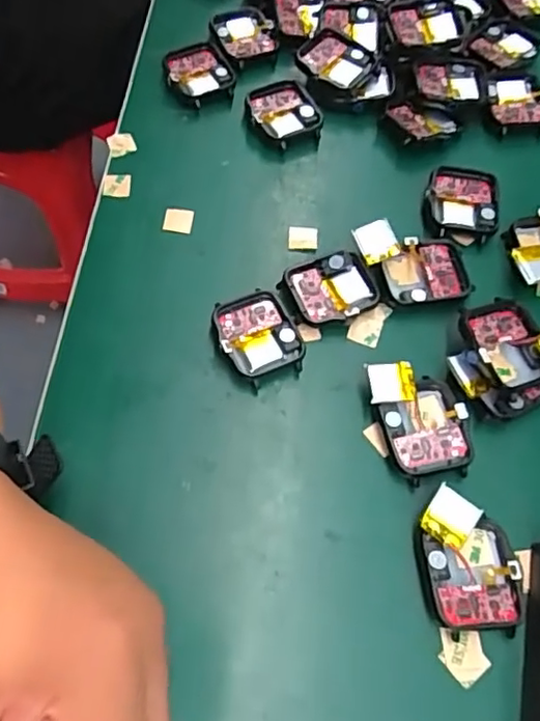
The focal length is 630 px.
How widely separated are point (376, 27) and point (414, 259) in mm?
169

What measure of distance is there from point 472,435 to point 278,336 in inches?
3.91

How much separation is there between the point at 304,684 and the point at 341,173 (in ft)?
0.870

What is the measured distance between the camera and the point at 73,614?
17.2 centimetres

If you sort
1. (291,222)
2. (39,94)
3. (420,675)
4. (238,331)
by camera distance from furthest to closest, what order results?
(39,94)
(291,222)
(238,331)
(420,675)

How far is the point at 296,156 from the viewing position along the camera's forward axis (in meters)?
0.374

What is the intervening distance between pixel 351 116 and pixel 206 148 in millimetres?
90

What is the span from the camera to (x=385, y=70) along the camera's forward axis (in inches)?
15.34

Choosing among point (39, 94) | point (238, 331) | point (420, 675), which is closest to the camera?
point (420, 675)

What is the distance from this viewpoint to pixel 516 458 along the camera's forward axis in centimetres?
30.3

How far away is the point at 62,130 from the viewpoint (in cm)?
63.8

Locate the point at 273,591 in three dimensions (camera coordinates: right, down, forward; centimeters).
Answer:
(-0.1, 9.7, 27.3)

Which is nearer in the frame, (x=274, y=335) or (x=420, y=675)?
(x=420, y=675)

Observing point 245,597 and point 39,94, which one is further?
point 39,94

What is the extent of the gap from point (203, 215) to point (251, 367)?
10.0 cm

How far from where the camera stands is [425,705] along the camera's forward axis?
0.262m

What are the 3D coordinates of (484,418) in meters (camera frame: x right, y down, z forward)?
(0.097, 0.026, 0.306)

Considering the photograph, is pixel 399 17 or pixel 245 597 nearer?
pixel 245 597

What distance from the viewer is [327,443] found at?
305 millimetres

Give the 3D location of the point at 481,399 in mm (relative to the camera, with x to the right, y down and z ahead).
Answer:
(95, 17, 306)

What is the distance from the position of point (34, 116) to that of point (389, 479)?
0.533 meters

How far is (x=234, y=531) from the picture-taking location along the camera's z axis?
0.280 metres

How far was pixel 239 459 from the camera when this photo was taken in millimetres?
296
